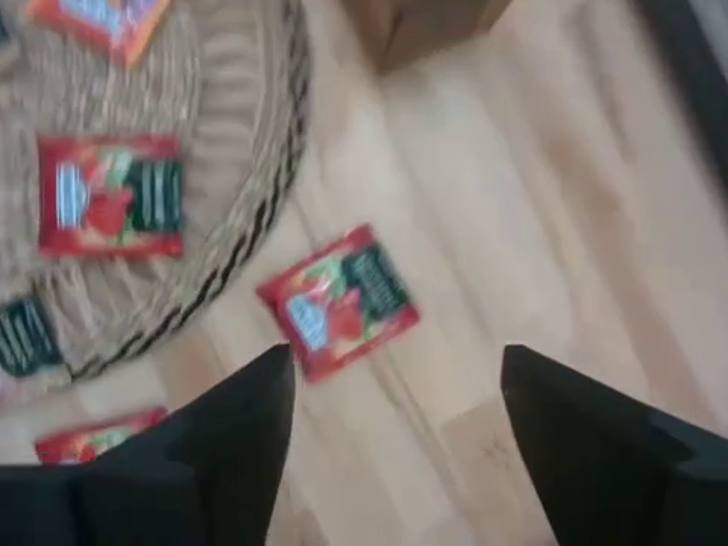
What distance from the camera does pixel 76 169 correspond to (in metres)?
0.26

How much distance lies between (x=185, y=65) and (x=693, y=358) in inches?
13.62

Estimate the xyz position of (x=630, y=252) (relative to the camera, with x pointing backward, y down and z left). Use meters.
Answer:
(-0.301, -0.012, -0.161)

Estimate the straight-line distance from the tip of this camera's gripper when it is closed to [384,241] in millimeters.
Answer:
182

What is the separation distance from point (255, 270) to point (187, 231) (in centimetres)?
4.3

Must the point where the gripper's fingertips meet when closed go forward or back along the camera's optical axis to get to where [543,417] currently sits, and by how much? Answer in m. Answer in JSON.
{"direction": "back", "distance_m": 0.021}

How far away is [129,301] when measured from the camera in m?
0.27

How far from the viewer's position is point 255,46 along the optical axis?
0.905 feet

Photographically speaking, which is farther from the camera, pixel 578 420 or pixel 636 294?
pixel 636 294

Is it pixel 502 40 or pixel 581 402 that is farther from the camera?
pixel 502 40

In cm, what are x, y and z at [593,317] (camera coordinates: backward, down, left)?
(-29.8, 2.7, -13.8)

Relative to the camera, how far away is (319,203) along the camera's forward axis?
284 millimetres

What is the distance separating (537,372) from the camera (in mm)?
91

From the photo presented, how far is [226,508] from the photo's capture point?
0.218ft

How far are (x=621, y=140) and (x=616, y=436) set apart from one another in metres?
0.28

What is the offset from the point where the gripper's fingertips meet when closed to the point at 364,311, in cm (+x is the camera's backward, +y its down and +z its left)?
(-17.5, 0.3, 0.8)

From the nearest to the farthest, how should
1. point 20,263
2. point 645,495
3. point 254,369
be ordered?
1. point 645,495
2. point 254,369
3. point 20,263

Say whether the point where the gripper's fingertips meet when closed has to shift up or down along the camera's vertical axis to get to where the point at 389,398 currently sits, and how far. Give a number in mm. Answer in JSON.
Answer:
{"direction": "down", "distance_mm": 53}

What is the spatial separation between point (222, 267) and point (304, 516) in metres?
0.15

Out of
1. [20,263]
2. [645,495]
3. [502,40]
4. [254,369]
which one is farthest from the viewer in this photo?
[502,40]

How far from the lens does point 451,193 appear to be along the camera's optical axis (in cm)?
29.2

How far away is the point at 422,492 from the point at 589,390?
0.760ft

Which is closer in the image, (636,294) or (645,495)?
(645,495)

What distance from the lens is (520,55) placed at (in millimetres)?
296

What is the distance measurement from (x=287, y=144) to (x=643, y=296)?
0.756 ft

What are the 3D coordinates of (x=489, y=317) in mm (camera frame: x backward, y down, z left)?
(-292, 26, -74)

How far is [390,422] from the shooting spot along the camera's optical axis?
0.937 feet
